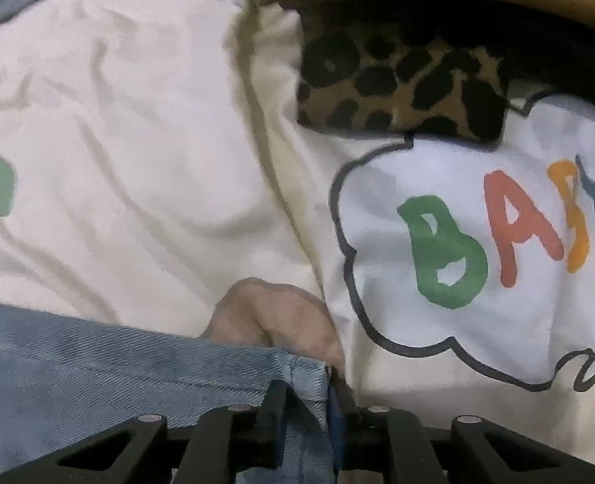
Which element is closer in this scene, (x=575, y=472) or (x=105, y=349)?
(x=575, y=472)

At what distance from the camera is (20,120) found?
0.714ft

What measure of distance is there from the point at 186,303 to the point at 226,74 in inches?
4.15

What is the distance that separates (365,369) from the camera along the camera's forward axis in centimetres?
15.6

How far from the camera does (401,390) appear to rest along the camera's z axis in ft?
0.503

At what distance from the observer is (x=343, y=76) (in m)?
0.166

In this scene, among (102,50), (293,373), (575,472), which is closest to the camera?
(575,472)

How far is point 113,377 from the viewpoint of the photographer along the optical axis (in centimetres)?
14.8

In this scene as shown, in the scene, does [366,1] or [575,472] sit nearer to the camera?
[575,472]

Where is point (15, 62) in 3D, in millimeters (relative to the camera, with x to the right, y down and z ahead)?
(-213, -144, 240)

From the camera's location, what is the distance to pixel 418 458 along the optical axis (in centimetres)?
6.9

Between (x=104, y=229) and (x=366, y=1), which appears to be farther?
(x=104, y=229)

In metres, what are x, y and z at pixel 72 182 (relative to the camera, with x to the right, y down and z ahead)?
(-0.117, -0.034, 0.194)

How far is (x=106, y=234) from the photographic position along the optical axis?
0.599 ft

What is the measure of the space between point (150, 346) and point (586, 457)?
0.639 feet

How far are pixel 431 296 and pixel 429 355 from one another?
0.024 meters

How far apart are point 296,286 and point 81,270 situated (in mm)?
104

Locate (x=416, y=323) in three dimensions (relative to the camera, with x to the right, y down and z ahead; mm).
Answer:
(46, 31, 155)

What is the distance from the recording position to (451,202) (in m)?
0.154

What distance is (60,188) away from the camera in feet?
0.637

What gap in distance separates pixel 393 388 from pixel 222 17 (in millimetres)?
200

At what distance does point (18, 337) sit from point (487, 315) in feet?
0.666

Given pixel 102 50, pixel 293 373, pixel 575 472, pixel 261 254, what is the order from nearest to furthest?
pixel 575 472, pixel 293 373, pixel 261 254, pixel 102 50
